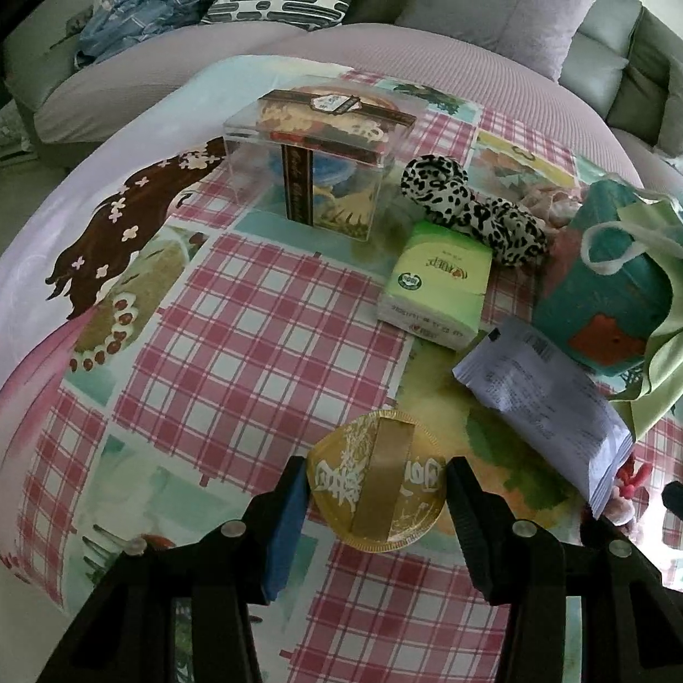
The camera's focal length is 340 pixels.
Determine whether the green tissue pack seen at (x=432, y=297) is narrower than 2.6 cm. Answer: no
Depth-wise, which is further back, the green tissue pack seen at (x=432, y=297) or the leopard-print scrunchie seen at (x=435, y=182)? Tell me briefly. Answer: I think the leopard-print scrunchie.
